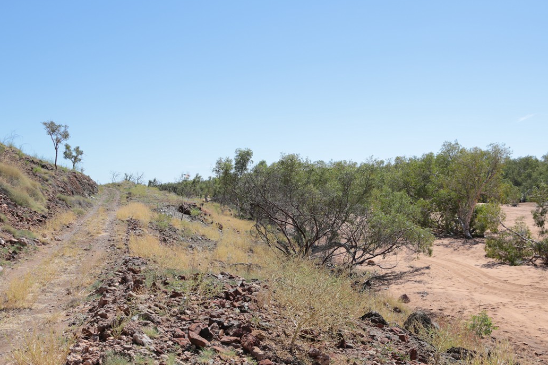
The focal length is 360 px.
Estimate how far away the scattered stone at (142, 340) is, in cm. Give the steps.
Endpoints: (132, 336), (153, 342)
Physical size ≈ 24.3 cm
Apparent size = √((153 − 132)² + (342 − 336)²) = 22 px
Depth = focal length × physical size / apparent size = 360 × 24.3 / 22 = 397.6 cm
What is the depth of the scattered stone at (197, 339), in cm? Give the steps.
Endpoints: (188, 333), (208, 345)
Physical size ≈ 28.6 cm
Apparent size = √((208 − 188)² + (345 − 333)²) = 23 px
Depth = focal length × physical size / apparent size = 360 × 28.6 / 23 = 447.7 cm
